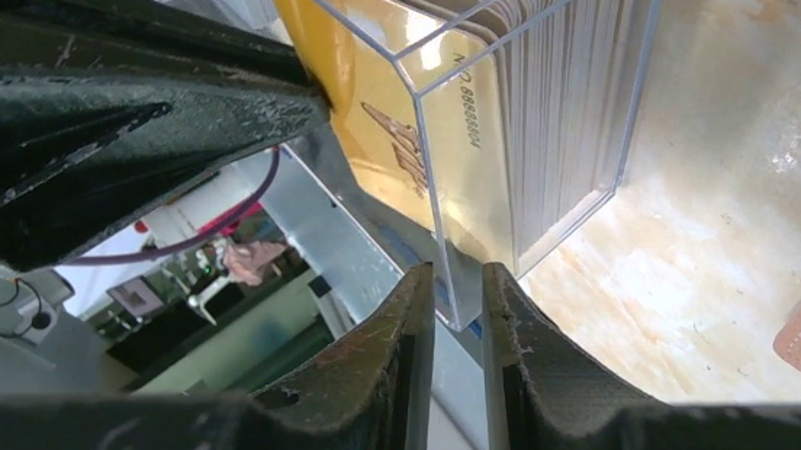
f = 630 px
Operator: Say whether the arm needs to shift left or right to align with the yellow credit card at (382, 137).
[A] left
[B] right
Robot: [A] left
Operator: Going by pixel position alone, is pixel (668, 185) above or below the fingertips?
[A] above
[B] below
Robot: [A] above
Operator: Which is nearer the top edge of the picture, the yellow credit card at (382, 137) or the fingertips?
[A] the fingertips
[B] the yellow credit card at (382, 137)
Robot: [B] the yellow credit card at (382, 137)
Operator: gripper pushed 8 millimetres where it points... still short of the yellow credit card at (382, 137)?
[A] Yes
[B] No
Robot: [A] Yes
